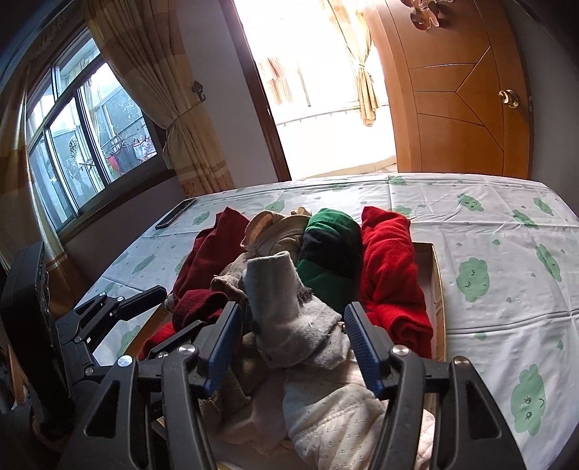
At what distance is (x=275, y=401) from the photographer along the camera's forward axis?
13.0cm

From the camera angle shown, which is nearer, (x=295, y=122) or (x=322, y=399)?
(x=322, y=399)

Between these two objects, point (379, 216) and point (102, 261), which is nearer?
point (379, 216)

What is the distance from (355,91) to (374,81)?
281 millimetres

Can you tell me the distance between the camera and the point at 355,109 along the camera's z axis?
220.9cm

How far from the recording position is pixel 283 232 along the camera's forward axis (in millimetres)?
222

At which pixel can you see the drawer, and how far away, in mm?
[436, 286], 176 mm

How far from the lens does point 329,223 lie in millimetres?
212

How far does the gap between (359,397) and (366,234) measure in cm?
15.1

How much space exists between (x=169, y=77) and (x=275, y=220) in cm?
109.7

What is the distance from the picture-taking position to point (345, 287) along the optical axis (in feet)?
0.64

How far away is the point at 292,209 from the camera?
1.399ft

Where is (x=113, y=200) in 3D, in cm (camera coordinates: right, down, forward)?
(-117.1, -32.1, 108.2)

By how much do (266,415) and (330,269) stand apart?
133 mm

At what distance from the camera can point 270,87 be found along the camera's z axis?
147.1cm

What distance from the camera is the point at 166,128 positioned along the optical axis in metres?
0.87

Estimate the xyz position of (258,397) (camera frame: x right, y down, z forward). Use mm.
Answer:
(-24, 108, 134)

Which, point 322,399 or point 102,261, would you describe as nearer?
point 322,399

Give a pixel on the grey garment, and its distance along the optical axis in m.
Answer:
[286,307], 0.123 m
